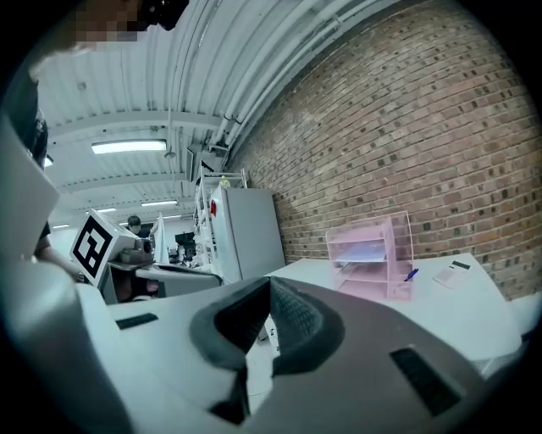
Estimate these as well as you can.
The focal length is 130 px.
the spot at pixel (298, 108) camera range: 972 mm.
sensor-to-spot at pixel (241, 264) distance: 992 mm.
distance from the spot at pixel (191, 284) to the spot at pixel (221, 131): 1953 mm.
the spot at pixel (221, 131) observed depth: 1523 mm.
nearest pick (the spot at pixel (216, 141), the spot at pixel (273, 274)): The spot at pixel (273, 274).
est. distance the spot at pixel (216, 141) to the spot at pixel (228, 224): 1550 mm.
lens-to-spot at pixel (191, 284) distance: 118 mm.
